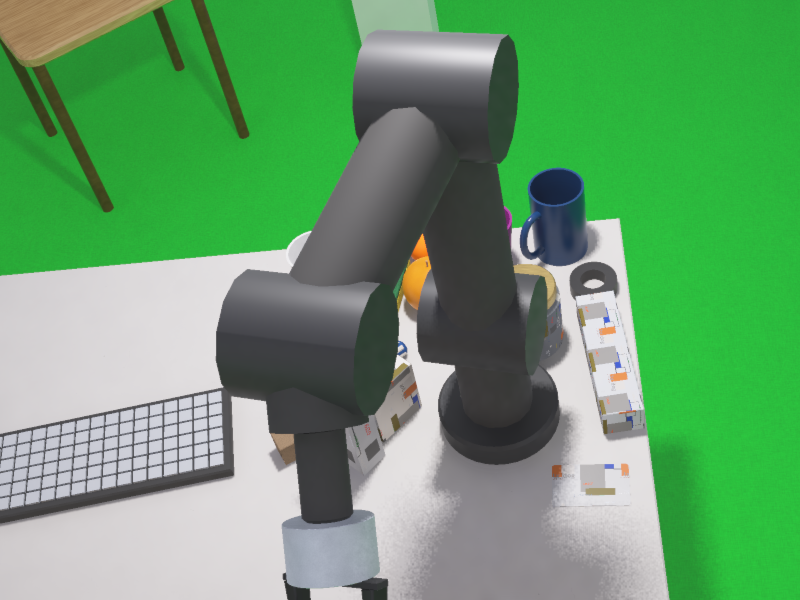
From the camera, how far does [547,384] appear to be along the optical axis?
4.421 ft

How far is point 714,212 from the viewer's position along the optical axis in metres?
2.43

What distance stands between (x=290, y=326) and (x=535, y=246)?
2.254 feet

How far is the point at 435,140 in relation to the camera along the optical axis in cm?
94.7

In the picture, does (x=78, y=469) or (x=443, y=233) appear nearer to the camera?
(x=443, y=233)

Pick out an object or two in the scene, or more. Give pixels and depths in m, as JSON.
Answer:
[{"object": "keyboard", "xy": [116, 454], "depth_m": 1.408}]

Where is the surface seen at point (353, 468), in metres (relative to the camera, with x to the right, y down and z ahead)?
(-0.055, 0.199, 1.357)

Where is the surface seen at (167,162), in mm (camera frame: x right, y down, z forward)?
(-575, -340, 2845)

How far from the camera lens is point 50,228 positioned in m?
2.75

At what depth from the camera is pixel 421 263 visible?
57.64 inches

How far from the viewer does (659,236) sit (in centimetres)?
241.1

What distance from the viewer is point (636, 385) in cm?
132.1

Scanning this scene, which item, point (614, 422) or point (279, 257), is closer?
point (614, 422)

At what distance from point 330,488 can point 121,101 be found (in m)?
2.33

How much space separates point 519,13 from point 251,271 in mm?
2233

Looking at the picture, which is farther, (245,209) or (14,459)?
(245,209)

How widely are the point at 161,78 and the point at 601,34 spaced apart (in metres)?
1.16

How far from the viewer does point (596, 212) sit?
8.162ft
